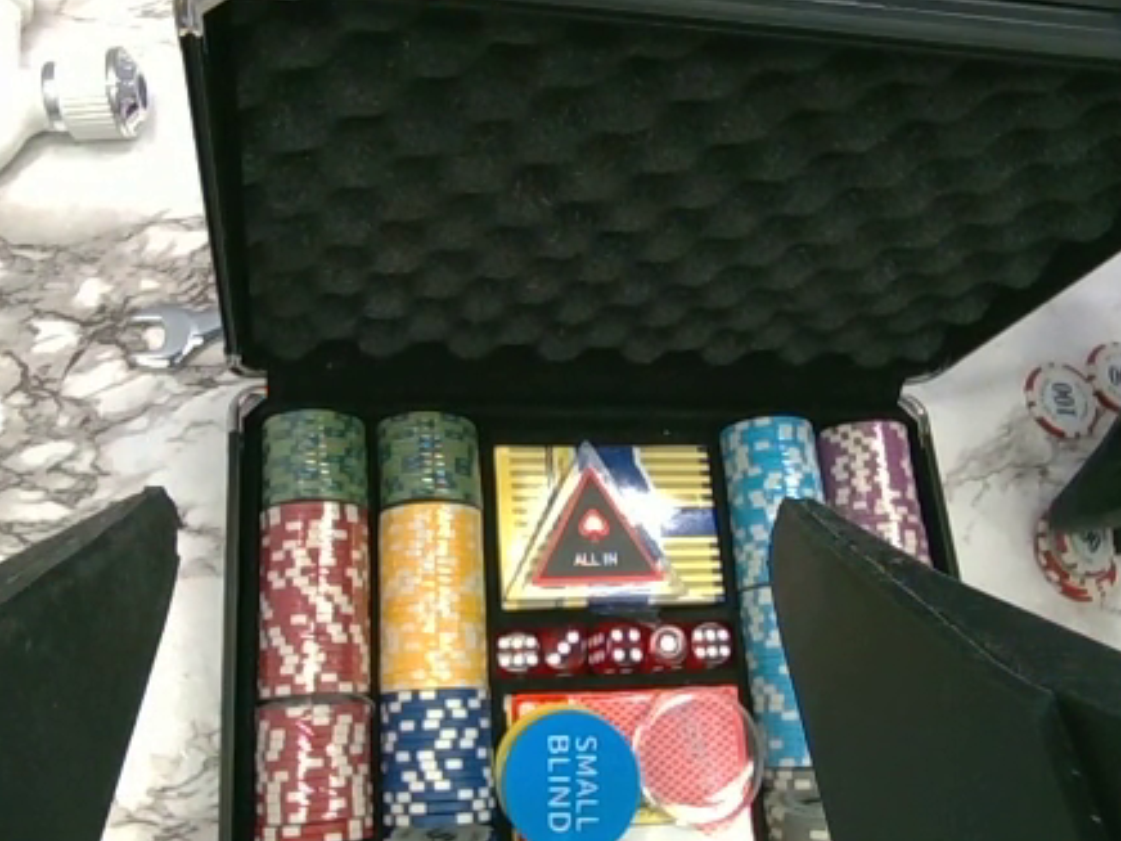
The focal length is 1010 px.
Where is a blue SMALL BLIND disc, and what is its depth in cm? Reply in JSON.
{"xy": [559, 775], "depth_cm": 35.6}
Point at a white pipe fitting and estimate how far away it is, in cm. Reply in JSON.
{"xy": [21, 78], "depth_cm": 42.7}
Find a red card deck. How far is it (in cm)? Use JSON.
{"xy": [674, 759], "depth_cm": 37.5}
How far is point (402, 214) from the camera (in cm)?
30.4
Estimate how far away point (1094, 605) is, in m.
0.47
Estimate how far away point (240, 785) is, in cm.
34.1
